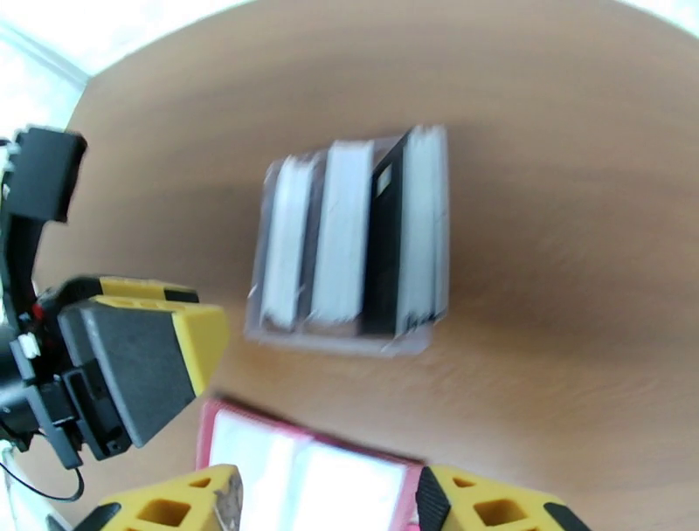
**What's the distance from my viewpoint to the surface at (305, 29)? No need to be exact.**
29 cm or so.

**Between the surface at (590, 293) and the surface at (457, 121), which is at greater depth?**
The surface at (457, 121) is farther.

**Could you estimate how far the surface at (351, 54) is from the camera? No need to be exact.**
Approximately 27 cm.

